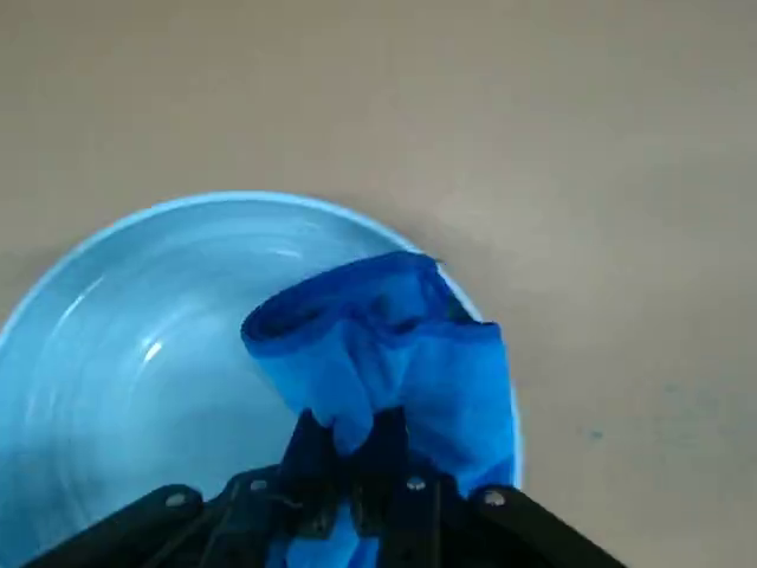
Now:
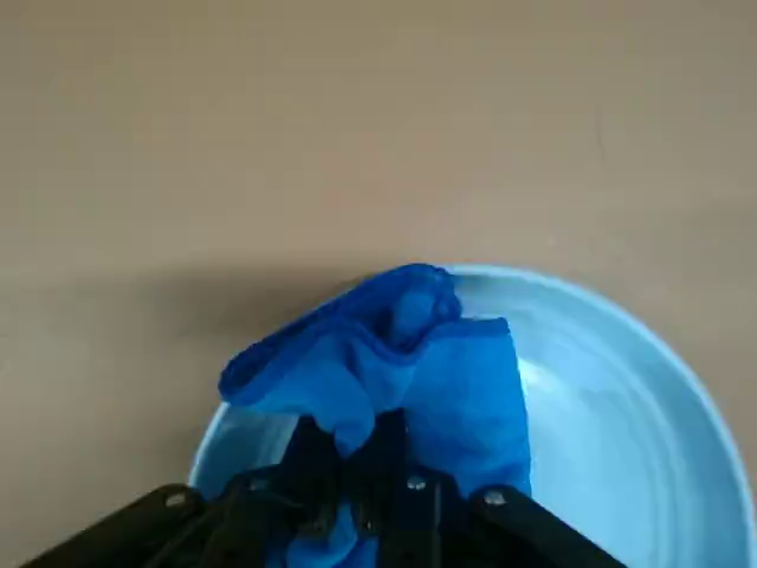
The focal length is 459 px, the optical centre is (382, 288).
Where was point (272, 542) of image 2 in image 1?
on the gripper
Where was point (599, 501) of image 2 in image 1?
hidden
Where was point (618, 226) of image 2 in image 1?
[418, 153]
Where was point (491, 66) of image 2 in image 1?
out of view
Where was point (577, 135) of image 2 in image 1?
[375, 61]
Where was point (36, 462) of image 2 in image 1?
out of view
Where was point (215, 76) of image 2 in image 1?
out of view
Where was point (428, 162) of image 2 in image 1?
[225, 93]
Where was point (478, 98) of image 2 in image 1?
[273, 25]
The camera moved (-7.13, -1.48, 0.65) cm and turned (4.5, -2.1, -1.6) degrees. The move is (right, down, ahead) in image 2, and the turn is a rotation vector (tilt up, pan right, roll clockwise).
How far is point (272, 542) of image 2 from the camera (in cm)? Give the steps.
Match in image 1: it moves with the camera, so can't triangulate
Depth ≈ 8.4 cm
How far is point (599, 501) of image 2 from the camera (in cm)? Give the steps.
Match in image 1: hidden, so can't triangulate
Depth ≈ 17.4 cm
